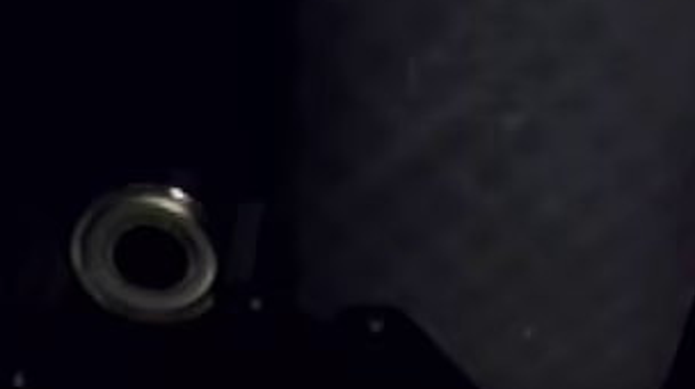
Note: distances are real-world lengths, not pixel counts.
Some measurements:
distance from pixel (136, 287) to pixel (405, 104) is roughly 7 centimeters
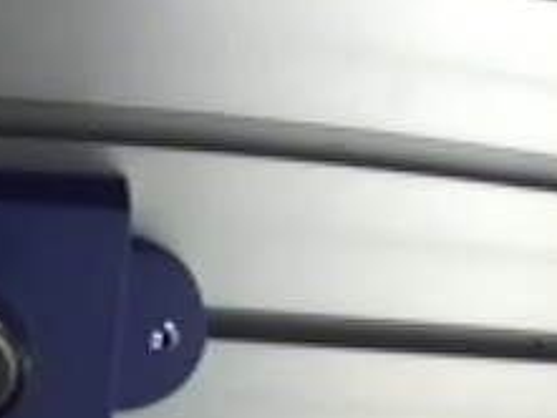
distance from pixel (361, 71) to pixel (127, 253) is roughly 7 centimeters
